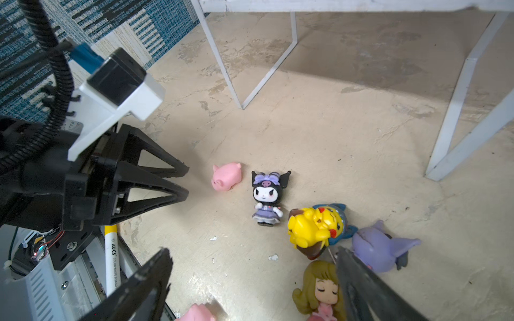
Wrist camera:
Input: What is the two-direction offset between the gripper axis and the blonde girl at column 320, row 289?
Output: Right by 5.7 cm and down by 7.4 cm.
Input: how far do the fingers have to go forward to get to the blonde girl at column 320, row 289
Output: 2.7 cm.
